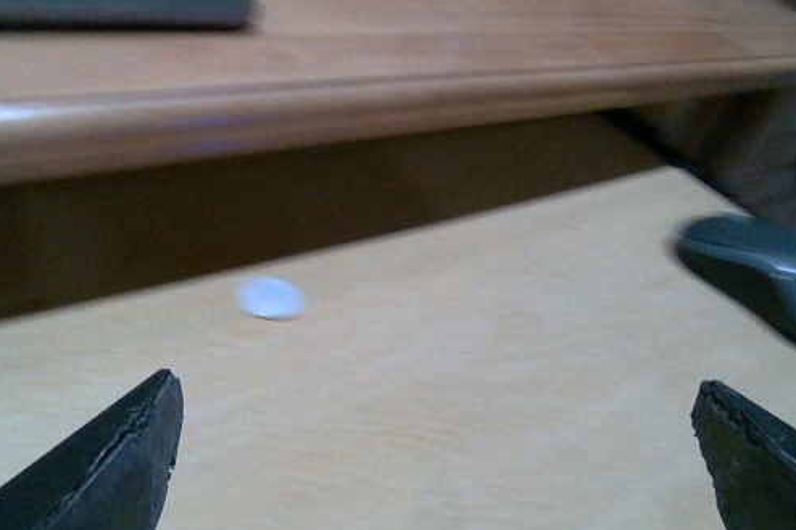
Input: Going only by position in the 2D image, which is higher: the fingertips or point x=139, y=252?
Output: point x=139, y=252
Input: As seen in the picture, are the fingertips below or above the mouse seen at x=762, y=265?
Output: below
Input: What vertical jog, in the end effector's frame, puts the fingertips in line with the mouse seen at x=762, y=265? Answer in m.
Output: 0.102 down
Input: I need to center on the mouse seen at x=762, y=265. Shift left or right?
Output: right
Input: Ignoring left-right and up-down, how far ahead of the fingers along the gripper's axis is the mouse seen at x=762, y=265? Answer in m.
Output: 0.220
